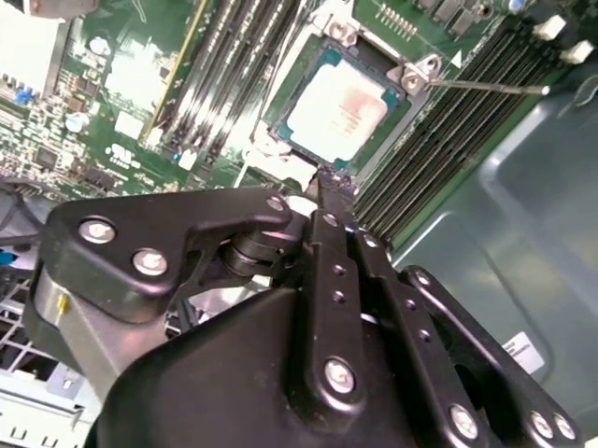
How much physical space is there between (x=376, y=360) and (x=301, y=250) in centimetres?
4.1

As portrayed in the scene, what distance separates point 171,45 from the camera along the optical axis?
0.19 m

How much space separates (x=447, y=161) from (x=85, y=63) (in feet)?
0.67

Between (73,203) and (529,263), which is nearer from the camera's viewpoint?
(73,203)

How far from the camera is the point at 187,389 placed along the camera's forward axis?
0.06m

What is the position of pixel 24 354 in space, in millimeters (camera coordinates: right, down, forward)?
(-164, 79, 220)

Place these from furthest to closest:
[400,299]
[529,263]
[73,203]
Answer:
1. [529,263]
2. [400,299]
3. [73,203]

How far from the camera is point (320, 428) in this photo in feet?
0.19

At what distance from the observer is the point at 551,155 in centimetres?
18.2

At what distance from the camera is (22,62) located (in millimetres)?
182

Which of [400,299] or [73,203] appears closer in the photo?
[73,203]

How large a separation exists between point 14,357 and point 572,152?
0.32m

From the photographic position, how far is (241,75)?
191 millimetres

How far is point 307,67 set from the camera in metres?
0.19

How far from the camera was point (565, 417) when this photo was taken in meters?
0.09

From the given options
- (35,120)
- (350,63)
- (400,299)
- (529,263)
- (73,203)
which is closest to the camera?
(73,203)

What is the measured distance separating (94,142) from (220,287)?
158mm

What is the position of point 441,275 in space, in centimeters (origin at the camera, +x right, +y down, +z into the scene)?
(8.2, 3.0, 21.0)

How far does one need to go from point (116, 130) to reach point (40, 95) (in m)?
0.04

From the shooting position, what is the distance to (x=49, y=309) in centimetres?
7.3

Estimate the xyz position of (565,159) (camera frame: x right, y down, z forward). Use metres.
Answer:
(0.127, -0.030, 0.173)

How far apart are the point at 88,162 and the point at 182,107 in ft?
0.24

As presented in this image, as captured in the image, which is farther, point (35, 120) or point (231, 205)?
point (35, 120)
